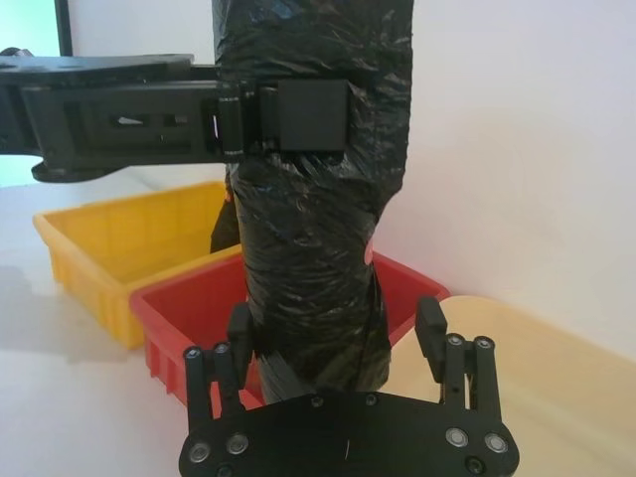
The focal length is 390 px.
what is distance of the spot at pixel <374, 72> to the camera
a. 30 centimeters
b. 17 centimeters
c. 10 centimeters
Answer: c.
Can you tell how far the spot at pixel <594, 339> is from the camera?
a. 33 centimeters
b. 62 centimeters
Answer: a.
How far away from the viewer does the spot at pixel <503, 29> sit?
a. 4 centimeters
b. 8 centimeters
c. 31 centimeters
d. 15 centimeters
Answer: c.
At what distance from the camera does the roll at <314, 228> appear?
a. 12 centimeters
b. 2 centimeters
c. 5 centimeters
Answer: a.
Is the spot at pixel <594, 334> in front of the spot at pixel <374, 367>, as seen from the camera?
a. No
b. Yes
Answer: a.
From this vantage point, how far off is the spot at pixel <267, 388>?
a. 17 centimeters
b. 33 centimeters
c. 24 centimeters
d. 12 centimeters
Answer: a.
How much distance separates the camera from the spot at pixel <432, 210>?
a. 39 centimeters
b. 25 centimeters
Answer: a.
